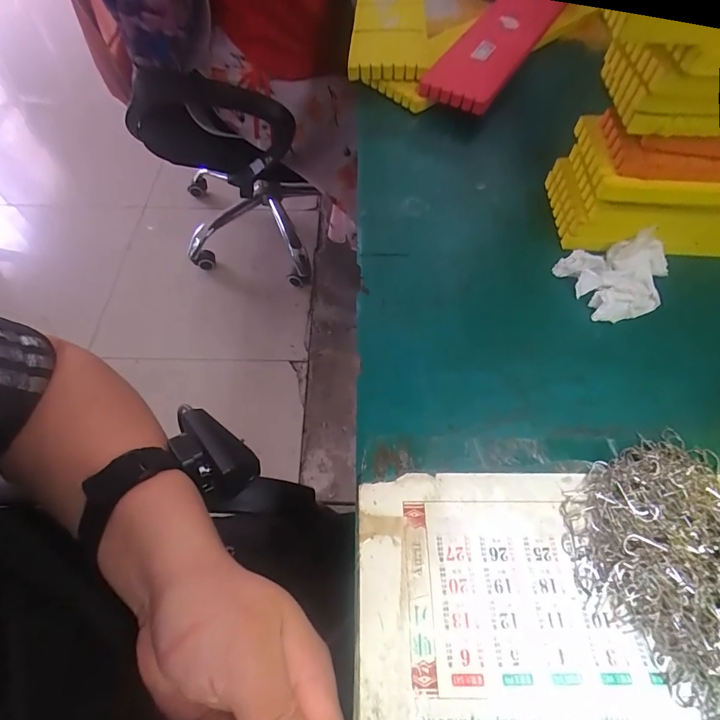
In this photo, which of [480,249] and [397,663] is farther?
[480,249]

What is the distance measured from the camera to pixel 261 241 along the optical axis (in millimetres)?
1264

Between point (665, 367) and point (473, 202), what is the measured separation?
8.08 inches

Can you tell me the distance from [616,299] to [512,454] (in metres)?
0.136

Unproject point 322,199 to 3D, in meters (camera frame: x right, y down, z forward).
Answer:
(-0.122, -0.520, 1.310)

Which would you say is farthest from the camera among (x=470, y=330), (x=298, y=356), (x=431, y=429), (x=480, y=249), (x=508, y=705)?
(x=298, y=356)

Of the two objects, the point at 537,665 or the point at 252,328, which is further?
the point at 252,328

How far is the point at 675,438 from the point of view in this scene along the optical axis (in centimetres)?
24.4

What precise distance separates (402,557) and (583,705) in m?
0.099

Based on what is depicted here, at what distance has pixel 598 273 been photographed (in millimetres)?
293

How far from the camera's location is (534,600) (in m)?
0.201

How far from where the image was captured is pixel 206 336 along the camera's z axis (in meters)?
1.304

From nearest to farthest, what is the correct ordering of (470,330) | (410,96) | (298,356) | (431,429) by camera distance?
(431,429) < (470,330) < (410,96) < (298,356)

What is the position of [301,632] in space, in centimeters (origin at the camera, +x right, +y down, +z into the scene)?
(-2.7, 12.8, 19.1)

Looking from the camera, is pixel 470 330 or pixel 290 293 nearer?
pixel 470 330

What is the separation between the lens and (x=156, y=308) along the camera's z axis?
1.366 meters

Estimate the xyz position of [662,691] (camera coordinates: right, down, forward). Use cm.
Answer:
(13.8, 15.1, 18.4)

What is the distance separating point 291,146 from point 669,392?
82.7 cm

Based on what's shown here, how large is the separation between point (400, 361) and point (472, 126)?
27.4 centimetres

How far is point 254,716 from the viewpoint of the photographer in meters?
0.165

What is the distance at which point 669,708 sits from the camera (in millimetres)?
181

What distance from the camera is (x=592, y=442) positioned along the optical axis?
0.800 feet

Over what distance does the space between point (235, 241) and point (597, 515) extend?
4.090ft
